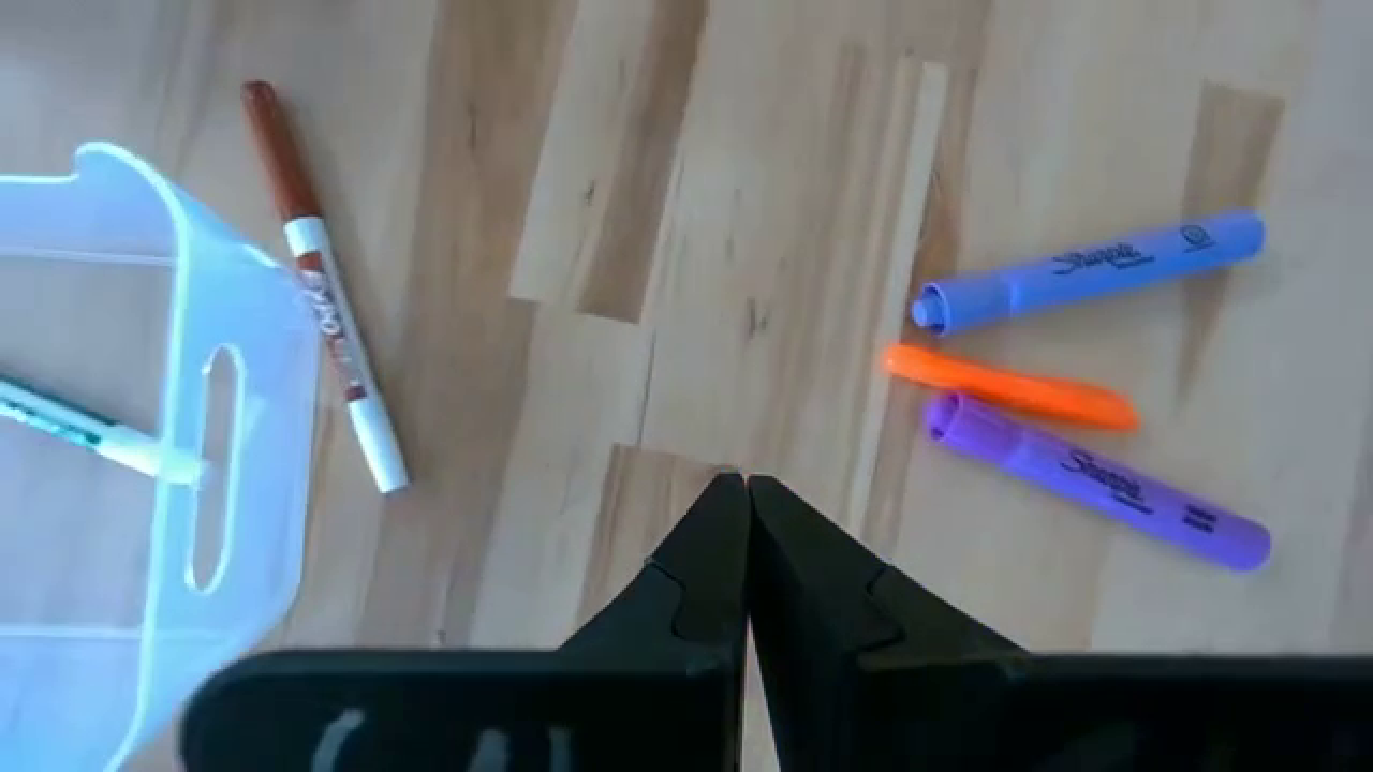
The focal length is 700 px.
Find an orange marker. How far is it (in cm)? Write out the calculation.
Location: (1013, 387)
Edges: (885, 361), (1140, 419)
Span in the image = √((1140 - 885)² + (419 - 361)²) = 262 px
Actual span ≈ 9.1 cm
Distance = focal length · actual span / span in the image = 700 · 9.1 / 262 = 24.3 cm
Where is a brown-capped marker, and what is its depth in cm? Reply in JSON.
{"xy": [325, 290], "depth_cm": 22.0}
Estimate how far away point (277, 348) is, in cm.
19.6
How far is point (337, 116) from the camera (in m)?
0.228
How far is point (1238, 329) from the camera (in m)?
0.249
